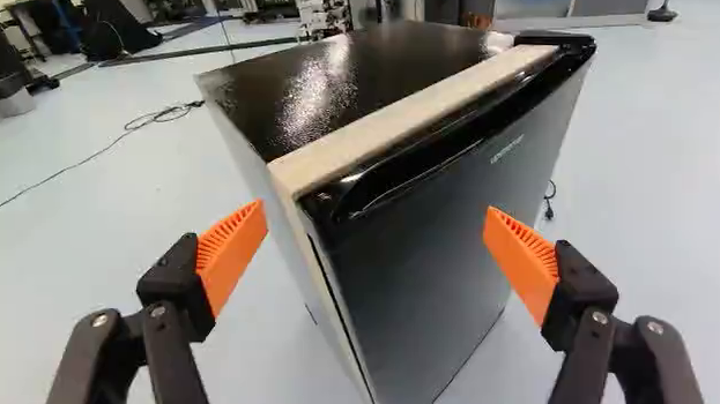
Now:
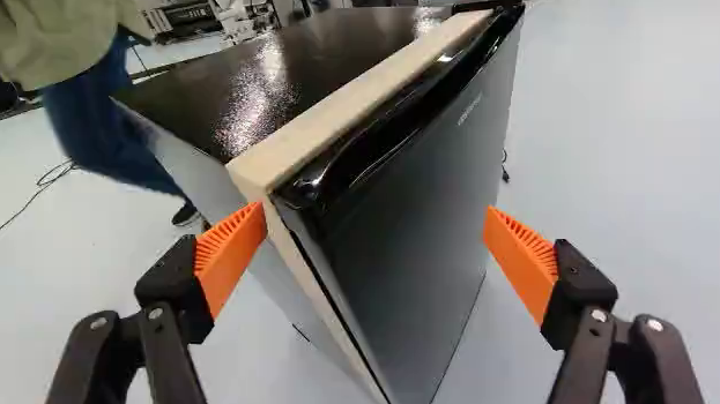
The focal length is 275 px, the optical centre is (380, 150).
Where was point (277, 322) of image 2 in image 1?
[292, 299]
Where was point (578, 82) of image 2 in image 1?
[658, 126]
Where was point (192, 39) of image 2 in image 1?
[272, 22]
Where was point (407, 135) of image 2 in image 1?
[434, 167]
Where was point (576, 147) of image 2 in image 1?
[639, 198]
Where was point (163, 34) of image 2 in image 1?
[249, 13]
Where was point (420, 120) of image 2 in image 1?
[451, 154]
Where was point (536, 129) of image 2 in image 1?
[597, 170]
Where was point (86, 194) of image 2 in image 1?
[160, 145]
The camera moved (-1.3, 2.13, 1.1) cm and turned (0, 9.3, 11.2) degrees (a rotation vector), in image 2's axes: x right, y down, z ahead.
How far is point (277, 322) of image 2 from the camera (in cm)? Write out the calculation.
In image 1: (292, 299)
Lens distortion: small
Without the rotation = (292, 299) rotated by (0, -9.3, -11.2) degrees = (274, 327)
Disparity in y = 327 - 322 = 5 px, too small to triangulate
Estimated depth ≈ 79.2 cm
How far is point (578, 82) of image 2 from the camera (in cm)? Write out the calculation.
In image 1: (658, 126)
Lens distortion: small
Without the rotation = (658, 126) rotated by (0, -9.3, -11.2) degrees = (572, 86)
Disparity in x = 572 - 578 = -6 px, too small to triangulate
Estimated depth ≈ 176.4 cm
